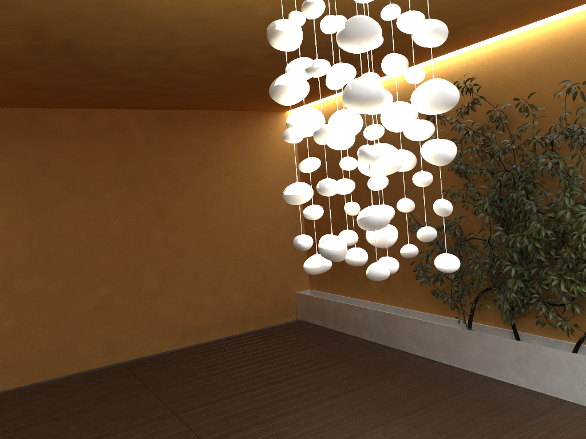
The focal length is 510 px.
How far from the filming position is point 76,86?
15.7 ft

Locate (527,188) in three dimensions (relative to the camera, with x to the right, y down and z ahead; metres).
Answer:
(1.84, -0.24, 3.98)

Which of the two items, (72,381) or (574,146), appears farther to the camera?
(72,381)

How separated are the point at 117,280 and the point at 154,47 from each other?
3.16 metres

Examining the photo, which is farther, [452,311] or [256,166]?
[256,166]

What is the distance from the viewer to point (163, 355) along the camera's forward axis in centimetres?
610

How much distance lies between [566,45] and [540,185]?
1.12 m

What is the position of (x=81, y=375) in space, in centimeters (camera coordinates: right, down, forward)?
(-234, 173, 563)

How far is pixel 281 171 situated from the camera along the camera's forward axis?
7.21 meters

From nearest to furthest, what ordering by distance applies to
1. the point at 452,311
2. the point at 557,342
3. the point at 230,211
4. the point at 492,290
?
the point at 557,342
the point at 492,290
the point at 452,311
the point at 230,211

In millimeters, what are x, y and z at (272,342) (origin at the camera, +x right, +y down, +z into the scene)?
(-259, 1520, 6283)

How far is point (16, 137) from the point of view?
5473mm

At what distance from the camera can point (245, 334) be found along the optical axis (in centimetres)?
673

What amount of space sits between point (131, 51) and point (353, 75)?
236 cm

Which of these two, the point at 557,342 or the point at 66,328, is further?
the point at 66,328

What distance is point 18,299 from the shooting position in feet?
17.9

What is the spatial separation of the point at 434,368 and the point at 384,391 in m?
0.73

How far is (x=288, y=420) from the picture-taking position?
406 centimetres

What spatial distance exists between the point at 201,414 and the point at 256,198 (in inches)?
131

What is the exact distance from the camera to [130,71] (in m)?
4.41

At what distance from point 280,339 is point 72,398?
244cm

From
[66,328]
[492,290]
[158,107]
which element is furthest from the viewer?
[158,107]

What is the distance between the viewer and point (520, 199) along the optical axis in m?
3.98
